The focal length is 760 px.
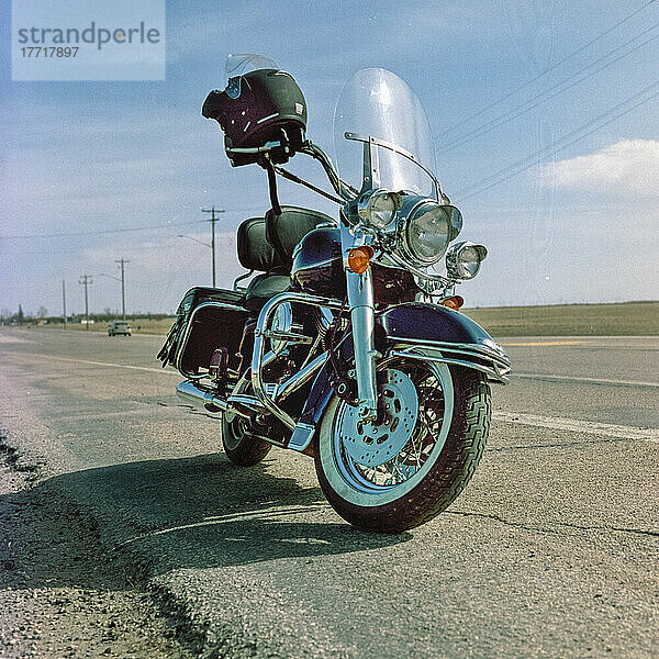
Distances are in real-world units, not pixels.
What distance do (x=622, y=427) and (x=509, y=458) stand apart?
4.55 feet

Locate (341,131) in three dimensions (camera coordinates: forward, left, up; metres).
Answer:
(3.69, -0.06, 0.96)

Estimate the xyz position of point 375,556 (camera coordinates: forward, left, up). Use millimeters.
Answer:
(2988, -179, -891)

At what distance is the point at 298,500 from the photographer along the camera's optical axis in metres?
3.95

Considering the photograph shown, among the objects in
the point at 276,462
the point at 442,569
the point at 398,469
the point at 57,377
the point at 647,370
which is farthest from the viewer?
the point at 57,377

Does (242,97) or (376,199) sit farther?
(242,97)

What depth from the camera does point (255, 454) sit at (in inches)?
194

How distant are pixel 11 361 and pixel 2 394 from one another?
907 cm

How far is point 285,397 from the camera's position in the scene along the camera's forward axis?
3.71 m

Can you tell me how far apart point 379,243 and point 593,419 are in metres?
3.57

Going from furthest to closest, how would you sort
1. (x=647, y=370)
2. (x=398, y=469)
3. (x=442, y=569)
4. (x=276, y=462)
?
(x=647, y=370) > (x=276, y=462) > (x=398, y=469) > (x=442, y=569)

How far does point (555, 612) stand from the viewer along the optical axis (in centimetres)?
237

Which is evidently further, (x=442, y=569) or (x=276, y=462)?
(x=276, y=462)

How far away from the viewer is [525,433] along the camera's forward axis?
5648mm

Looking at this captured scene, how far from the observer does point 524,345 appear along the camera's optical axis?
1883cm

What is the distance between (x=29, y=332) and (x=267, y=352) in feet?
242

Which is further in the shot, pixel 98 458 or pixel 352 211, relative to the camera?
pixel 98 458

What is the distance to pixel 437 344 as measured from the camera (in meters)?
3.10

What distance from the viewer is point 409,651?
214cm

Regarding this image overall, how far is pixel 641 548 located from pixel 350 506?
1177 millimetres

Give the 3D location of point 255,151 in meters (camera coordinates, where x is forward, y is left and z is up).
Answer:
(3.81, 0.37, 0.89)

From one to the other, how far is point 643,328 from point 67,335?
137 ft

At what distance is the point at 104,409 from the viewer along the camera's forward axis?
27.0 ft
